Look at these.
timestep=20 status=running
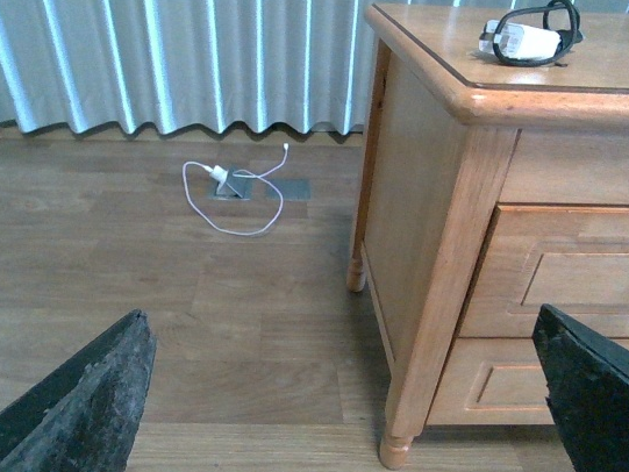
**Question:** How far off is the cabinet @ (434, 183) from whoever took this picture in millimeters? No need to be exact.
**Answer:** 436

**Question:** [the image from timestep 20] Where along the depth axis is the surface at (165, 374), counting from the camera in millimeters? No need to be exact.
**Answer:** 748

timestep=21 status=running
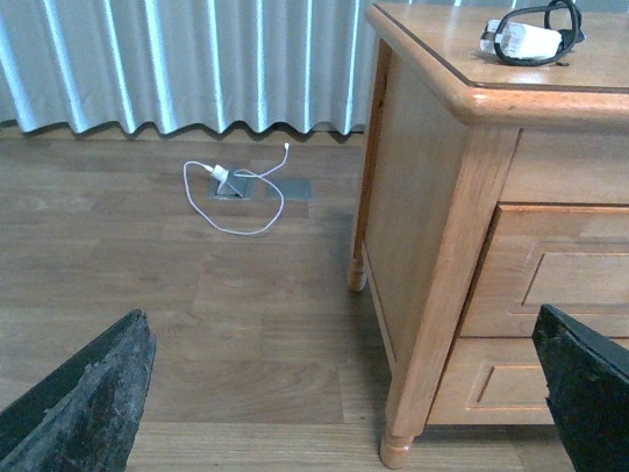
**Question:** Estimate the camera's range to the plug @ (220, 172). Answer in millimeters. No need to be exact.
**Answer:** 1318

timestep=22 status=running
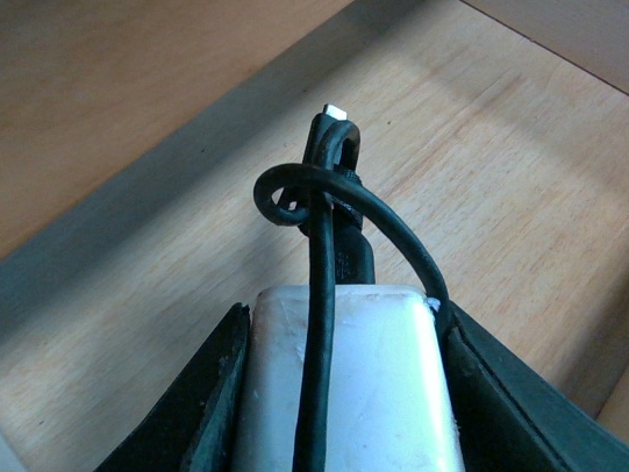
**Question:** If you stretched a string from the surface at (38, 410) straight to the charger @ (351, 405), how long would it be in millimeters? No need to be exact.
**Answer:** 166

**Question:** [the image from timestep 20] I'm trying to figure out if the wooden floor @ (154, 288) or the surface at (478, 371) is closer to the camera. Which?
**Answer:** surface at (478, 371)

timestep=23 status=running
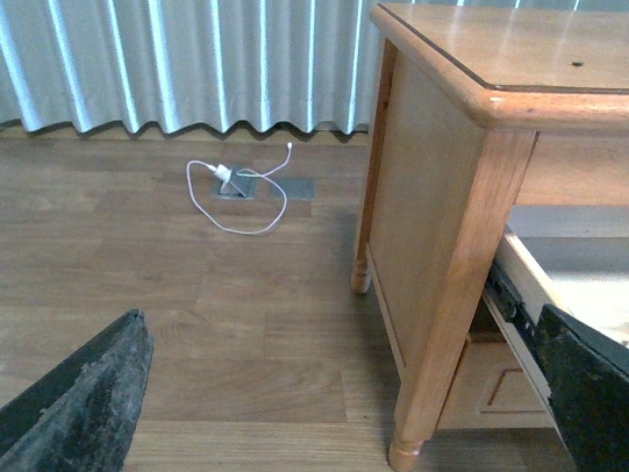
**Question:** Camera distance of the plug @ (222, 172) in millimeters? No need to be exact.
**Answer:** 1321

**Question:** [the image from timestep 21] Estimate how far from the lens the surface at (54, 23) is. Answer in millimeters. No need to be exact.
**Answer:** 1295

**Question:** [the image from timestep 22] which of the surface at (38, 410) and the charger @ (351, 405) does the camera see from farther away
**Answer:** surface at (38, 410)

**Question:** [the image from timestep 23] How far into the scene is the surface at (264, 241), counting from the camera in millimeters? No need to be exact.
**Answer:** 1090

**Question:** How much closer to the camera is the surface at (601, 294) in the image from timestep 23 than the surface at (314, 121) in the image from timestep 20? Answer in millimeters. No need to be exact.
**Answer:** 1165

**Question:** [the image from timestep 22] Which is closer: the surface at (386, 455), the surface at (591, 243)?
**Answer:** surface at (386, 455)

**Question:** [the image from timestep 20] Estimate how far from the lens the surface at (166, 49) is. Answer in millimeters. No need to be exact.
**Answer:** 1420

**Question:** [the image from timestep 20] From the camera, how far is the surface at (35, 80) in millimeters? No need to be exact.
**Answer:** 1413

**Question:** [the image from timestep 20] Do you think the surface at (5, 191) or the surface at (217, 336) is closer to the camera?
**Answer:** surface at (217, 336)

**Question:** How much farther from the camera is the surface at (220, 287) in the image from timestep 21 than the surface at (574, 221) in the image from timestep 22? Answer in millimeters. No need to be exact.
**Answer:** 720

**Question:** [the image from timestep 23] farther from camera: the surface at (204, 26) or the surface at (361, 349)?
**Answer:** surface at (204, 26)

